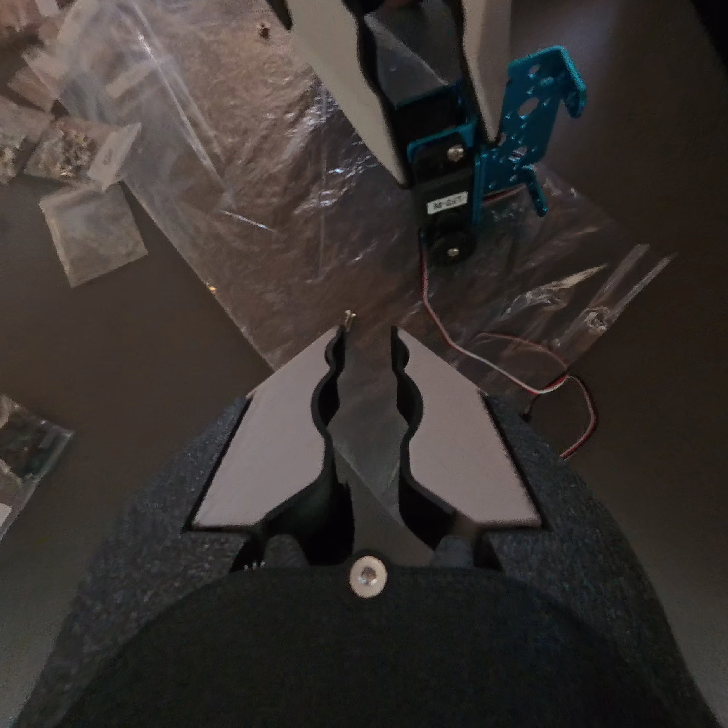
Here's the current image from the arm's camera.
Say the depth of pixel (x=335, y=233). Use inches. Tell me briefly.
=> Relative to the camera, pixel (x=335, y=233) sits at a depth of 6.7 inches.
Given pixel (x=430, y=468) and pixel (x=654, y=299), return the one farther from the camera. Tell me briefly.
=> Between pixel (x=430, y=468) and pixel (x=654, y=299), the more distant from the lens is pixel (x=654, y=299).
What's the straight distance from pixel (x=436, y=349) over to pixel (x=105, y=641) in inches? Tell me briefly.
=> The distance from pixel (x=436, y=349) to pixel (x=105, y=641) is 5.4 inches.
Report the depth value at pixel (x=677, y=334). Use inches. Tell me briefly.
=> The distance from the camera to pixel (x=677, y=334) is 6.0 inches.
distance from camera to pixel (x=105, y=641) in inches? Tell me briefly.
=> The z-distance from the camera to pixel (x=105, y=641) is 1.9 inches.
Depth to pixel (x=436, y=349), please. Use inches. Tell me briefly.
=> Pixel (x=436, y=349) has a depth from the camera of 6.2 inches.
